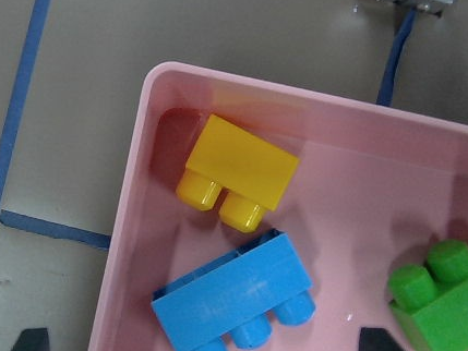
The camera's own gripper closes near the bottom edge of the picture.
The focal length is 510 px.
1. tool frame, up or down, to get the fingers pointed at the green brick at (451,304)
Move down.
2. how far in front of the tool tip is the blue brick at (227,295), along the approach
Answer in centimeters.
14.9 centimeters from the fingertips.
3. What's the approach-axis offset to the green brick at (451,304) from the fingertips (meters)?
Estimated 0.153 meters.
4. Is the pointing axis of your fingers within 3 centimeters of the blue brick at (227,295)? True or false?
False
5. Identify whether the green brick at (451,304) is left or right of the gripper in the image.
Right, judging by the image.
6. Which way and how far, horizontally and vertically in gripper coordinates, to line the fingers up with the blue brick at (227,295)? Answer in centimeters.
You'd move 2.3 centimeters right and 4.8 centimeters down.
